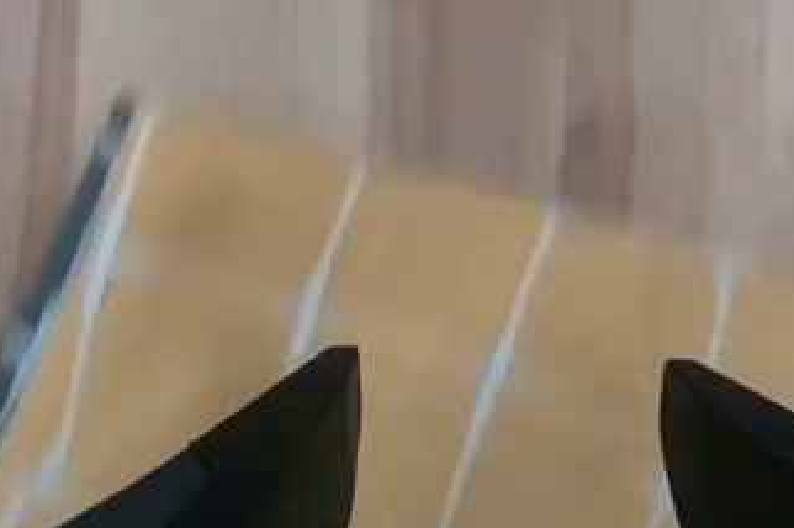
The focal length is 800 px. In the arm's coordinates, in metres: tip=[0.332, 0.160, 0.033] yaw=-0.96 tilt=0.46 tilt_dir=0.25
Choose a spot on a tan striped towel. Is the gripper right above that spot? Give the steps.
Tan striped towel: at (462, 344)
Spot straight below the gripper: (459, 363)
Error right in the picture ≈ 0.001 m
Error up in the picture ≈ 0.003 m
Picture right, in the arm's axes = (cos(yaw), sin(yaw)) = (cos(-0.96), sin(-0.96)) = (0.574, -0.819)
Picture up, in the arm's axes = (-sin(yaw), cos(yaw)) = (0.819, 0.574)
Move = error right × picture right + error up × picture up = 0.001 × (0.574, -0.819) + 0.003 × (0.819, 0.574) = (0.003, 0.001) m
Goal = tip + move = (0.332, 0.160) + (0.003, 0.001) = (0.335, 0.161) m
Distance to move = √(0.003² + 0.001²) = 0.003 m
Lined up (within 0.02 m)? 0.003 < 0.02, so yes
